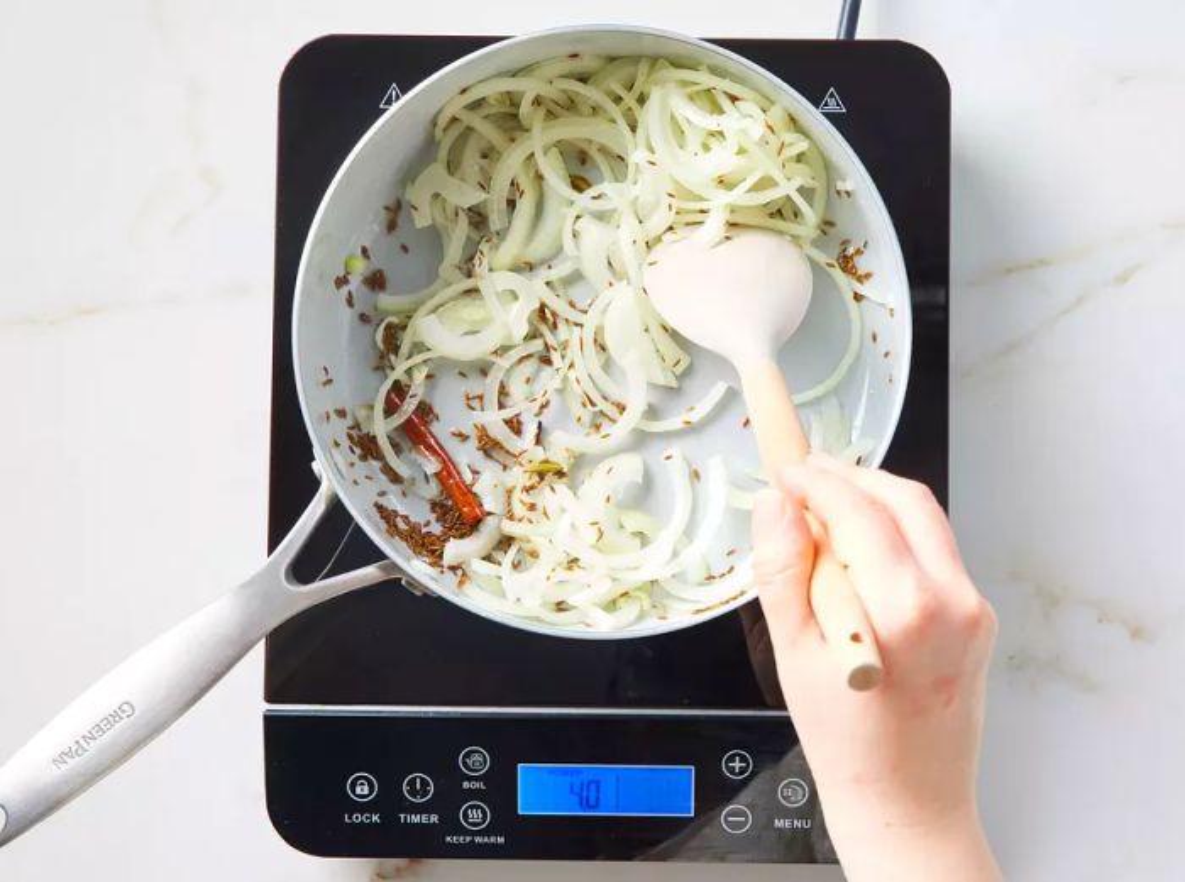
What length does the induction cooktop at x=522, y=700 have? No need to be exact. 373 mm or so.
Planning a pinch grasp on the white ceramic pan interior at x=415, y=271: how wide is it? No need to be exact. Best guess: 252 mm.
what is distance of the induction cooktop at x=522, y=700 to the camera
No need to be exact. Looks like 856 mm.
